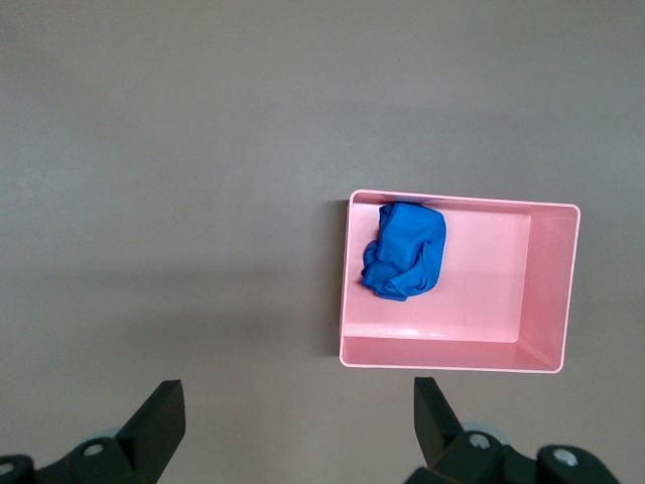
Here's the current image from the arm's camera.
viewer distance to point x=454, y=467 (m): 0.093
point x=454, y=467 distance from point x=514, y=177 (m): 0.621
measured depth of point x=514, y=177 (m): 0.626
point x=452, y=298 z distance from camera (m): 0.641
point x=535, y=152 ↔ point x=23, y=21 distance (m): 0.802
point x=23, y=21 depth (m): 0.567
